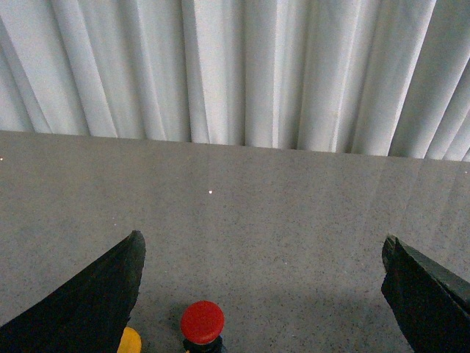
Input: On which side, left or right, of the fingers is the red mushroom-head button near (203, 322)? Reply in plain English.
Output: Looks like left.
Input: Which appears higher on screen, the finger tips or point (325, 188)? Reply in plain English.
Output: In the picture, point (325, 188) appears higher than the finger tips.
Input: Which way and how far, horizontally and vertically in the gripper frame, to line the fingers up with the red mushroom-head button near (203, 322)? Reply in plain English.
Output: Go 1.4 in left and 6.4 in down.
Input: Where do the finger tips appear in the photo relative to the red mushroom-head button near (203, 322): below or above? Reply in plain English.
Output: The finger tips appear above the red mushroom-head button near (203, 322) in the photo.
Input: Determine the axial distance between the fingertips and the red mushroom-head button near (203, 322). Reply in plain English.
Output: 3.1 in along the approach axis.
